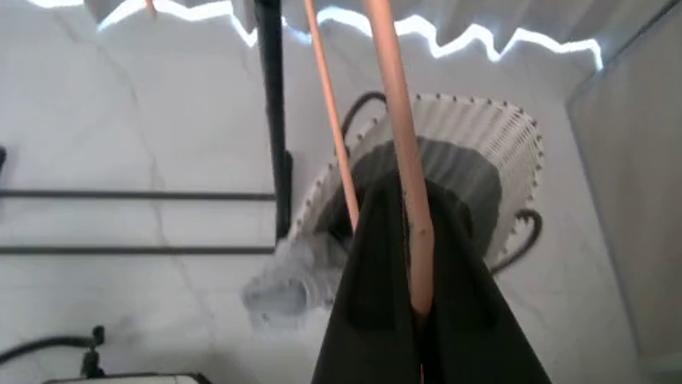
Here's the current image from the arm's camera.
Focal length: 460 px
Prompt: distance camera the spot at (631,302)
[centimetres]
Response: 113.3

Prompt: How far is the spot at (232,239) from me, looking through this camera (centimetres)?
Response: 114.9

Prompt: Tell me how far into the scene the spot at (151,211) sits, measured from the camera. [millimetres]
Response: 1160

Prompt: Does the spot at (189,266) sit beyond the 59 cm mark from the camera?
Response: yes

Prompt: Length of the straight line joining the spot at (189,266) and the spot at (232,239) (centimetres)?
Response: 11.6

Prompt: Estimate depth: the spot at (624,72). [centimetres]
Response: 122.2

